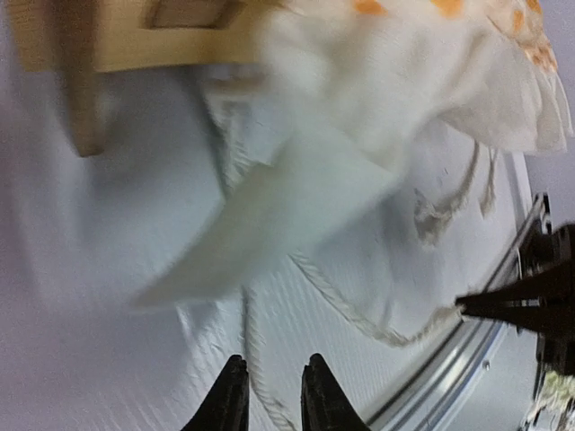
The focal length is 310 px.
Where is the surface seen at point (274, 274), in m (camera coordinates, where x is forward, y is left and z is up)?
(0.151, 0.003, -0.032)

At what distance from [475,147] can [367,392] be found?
0.30 metres

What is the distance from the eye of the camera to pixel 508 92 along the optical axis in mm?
156

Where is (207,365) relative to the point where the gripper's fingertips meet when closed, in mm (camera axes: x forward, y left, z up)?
(34, 32, -19)

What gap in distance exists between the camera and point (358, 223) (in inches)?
7.37

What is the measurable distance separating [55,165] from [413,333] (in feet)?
0.83

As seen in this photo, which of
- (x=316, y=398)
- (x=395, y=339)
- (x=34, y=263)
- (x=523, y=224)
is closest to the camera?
(x=316, y=398)

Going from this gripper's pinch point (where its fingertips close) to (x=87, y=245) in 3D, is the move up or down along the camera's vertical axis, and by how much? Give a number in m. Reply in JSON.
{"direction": "up", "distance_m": 0.039}

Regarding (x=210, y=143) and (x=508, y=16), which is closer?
(x=508, y=16)

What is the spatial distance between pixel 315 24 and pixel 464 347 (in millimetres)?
313

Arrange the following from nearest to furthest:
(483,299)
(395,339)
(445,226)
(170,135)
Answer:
(170,135) < (483,299) < (395,339) < (445,226)

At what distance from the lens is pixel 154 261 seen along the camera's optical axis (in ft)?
0.40

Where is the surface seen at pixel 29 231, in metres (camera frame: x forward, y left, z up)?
(0.093, 0.099, -0.008)

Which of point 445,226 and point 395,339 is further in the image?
point 445,226

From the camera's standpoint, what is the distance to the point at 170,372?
0.12 m

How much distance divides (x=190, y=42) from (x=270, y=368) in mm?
147

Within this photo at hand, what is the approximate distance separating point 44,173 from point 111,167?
0.098 ft

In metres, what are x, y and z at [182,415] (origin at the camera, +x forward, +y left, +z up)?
(0.117, 0.046, -0.096)

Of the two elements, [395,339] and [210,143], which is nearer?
[210,143]

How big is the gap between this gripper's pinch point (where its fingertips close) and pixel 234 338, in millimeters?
48

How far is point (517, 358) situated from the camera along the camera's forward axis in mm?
365

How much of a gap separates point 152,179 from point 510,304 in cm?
21.4

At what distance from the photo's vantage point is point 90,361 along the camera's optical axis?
100mm

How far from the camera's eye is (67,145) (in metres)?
0.10

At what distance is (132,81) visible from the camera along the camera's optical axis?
121 millimetres

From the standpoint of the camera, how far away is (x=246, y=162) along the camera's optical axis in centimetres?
14.9

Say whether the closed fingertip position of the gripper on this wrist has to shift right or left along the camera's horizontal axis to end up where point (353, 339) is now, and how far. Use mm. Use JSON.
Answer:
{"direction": "right", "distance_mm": 47}
